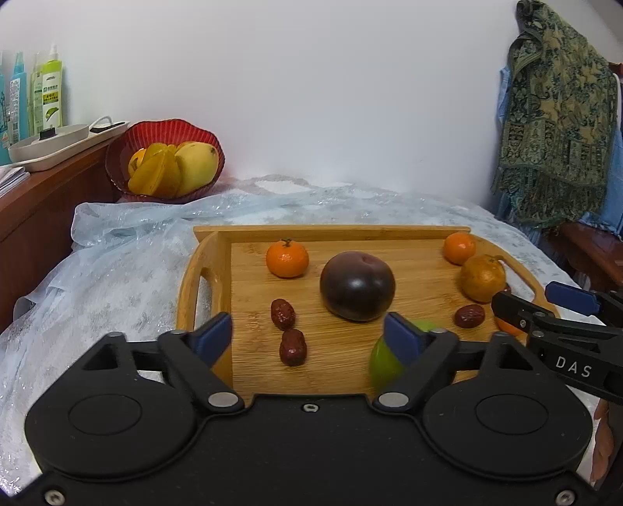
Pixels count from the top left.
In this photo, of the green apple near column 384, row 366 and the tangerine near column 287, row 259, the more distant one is the tangerine.
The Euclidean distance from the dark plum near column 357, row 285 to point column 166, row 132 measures 487mm.
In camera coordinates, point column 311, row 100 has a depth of 563mm.
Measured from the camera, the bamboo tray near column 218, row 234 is 304mm away.
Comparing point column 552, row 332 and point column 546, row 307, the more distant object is point column 546, row 307.
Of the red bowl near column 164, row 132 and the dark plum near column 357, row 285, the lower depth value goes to the dark plum.
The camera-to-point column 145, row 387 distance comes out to 58mm.
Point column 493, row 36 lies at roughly 488mm from the camera.
